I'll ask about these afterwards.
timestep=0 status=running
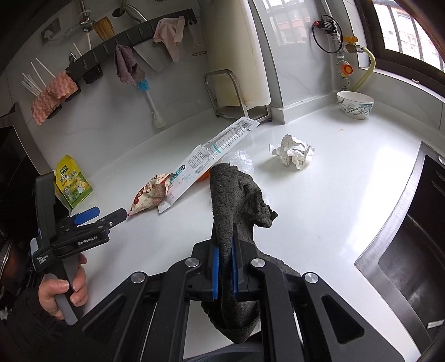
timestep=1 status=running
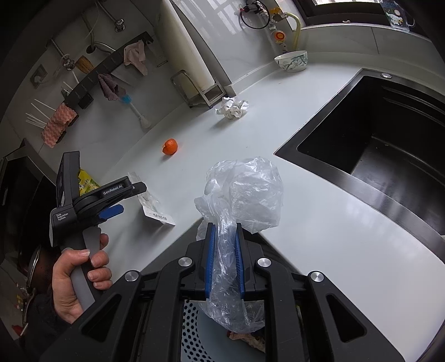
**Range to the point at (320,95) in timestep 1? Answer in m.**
approximately 0.274 meters

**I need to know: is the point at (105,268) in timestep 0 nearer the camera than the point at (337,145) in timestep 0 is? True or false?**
true

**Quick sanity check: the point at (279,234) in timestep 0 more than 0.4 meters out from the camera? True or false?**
false

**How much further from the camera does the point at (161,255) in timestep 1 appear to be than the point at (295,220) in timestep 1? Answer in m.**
approximately 0.069 meters

